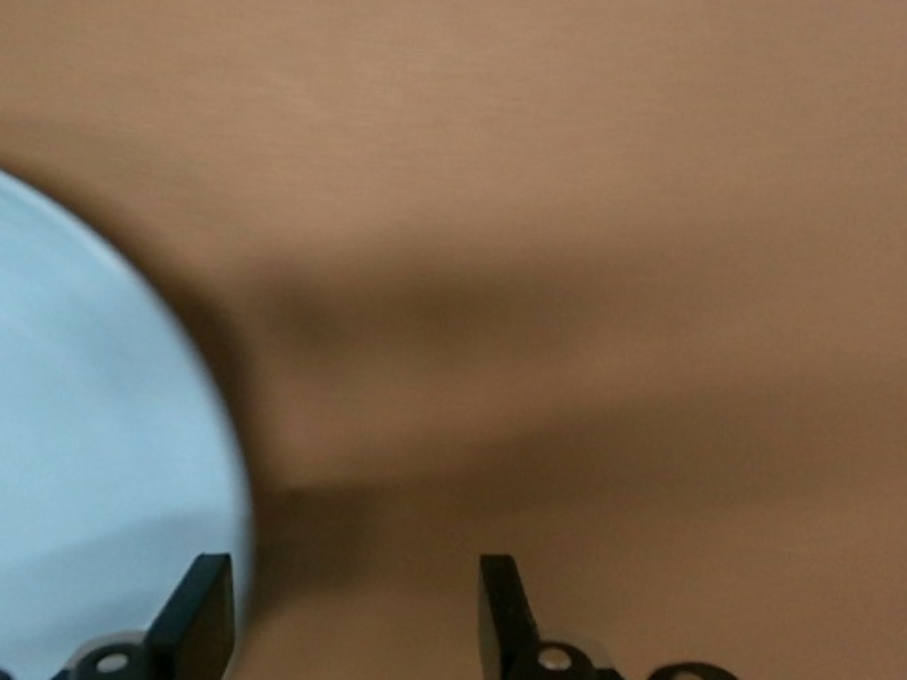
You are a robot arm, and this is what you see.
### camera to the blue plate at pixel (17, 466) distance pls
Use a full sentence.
The estimated depth of the blue plate from the camera is 198 mm.

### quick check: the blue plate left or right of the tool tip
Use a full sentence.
Measured against the claw, the blue plate lies left.

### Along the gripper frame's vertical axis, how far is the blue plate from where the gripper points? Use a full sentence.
Viewed through the wrist-mounted camera, the blue plate is displaced vertically from the gripper's boresight by 18 mm up.

